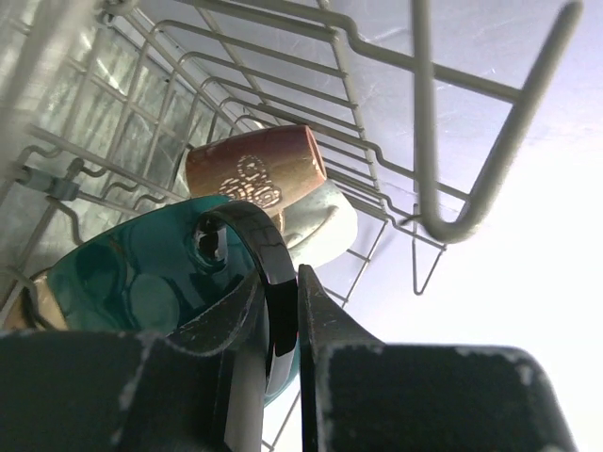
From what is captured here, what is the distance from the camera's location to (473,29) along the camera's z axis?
0.460 ft

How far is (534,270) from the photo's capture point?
45.3 centimetres

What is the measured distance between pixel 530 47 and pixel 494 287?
39.1cm

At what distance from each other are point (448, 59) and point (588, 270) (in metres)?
0.407

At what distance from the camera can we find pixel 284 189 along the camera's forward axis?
0.245 metres

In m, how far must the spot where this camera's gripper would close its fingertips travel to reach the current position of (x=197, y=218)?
0.043

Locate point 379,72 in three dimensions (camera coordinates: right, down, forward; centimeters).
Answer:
(4.4, -8.7, 20.4)

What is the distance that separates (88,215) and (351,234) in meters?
0.242

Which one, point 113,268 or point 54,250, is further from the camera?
point 54,250

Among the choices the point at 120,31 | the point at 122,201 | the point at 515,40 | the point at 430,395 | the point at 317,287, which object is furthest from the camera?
the point at 122,201

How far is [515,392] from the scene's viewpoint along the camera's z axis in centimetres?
3.1

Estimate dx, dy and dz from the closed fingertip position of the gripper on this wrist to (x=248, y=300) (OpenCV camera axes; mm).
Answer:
(-8, 2, -48)

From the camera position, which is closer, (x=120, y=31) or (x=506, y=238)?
(x=120, y=31)

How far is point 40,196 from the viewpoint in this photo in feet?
0.775

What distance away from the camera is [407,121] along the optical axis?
0.827 feet

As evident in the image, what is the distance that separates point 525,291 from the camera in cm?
45.3

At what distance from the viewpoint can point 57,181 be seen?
209 millimetres

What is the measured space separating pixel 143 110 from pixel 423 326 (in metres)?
0.411

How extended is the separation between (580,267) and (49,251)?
0.546m

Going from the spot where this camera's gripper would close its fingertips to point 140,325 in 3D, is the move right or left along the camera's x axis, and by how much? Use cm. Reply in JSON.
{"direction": "left", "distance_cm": 5.8}

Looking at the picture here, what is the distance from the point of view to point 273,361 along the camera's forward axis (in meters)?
0.120

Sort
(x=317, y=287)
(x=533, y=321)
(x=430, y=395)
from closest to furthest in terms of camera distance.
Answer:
(x=430, y=395), (x=317, y=287), (x=533, y=321)

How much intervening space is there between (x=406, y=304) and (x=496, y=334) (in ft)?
0.369

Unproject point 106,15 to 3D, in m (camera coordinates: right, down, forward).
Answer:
(-0.118, -0.131, 0.223)

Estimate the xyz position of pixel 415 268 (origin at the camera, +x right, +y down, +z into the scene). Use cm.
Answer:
(15.4, 5.4, 49.3)

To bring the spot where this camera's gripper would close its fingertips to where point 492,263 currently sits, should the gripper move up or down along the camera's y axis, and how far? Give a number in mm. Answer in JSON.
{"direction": "down", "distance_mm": 27}

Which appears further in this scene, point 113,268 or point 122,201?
point 122,201
